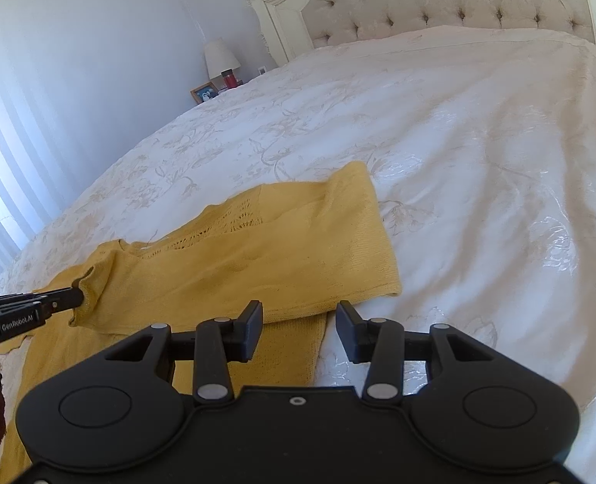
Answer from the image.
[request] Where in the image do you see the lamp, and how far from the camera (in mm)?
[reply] (x=220, y=57), 1423mm
